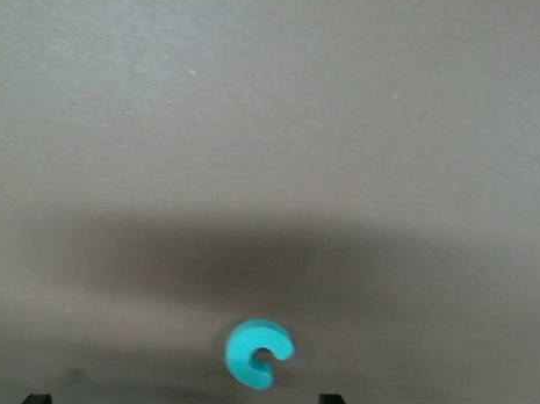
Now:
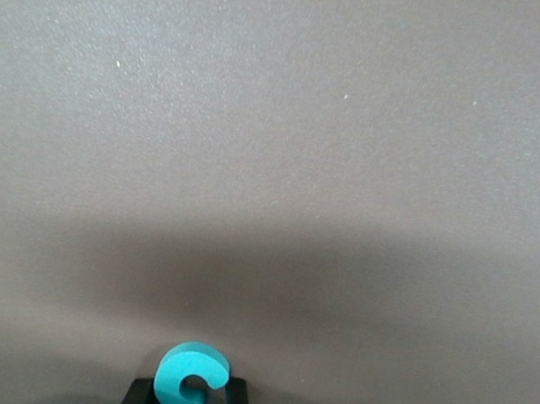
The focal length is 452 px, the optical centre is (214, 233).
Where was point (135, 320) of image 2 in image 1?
[207, 302]
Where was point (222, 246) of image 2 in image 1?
[285, 233]
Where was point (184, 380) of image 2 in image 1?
[253, 352]
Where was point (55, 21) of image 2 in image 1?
[134, 33]
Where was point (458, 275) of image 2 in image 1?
[494, 253]
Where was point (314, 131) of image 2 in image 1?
[367, 127]
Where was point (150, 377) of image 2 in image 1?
[220, 352]
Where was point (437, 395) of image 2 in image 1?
[475, 360]
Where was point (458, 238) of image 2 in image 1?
[494, 220]
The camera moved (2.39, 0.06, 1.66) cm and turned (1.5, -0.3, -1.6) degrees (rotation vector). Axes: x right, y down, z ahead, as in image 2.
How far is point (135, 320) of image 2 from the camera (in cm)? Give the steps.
Match in image 1: (207, 302)
Lens distortion: small
With the camera's turn undone = (207, 302) rotated by (-1.5, 0.3, 1.6) degrees = (207, 314)
Parallax in x = 207 − 135 = 72 px
Pixels from centre = 207 − 214 = -7 px
Depth = (focal length × move right − pixels from centre × move ahead) ÷ parallax = (452 × 2.39 − (-7) × 1.66) ÷ 72 = (1080.28 − (-11.62)) ÷ 72 = 1091.9 ÷ 72 = 15.2 cm
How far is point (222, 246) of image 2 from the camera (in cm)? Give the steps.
Match in image 1: (285, 233)
Lens distortion: small
With the camera's turn undone = (285, 233) rotated by (-1.5, 0.3, 1.6) degrees = (287, 247)
Parallax in x = 287 − 222 = 65 px
Pixels from centre = 287 − 214 = 73 px
Depth = (focal length × move right − pixels from centre × move ahead) ÷ parallax = (452 × 2.39 − 73 × 1.66) ÷ 65 = (1080.28 − 121.18) ÷ 65 = 959.1 ÷ 65 = 14.8 cm
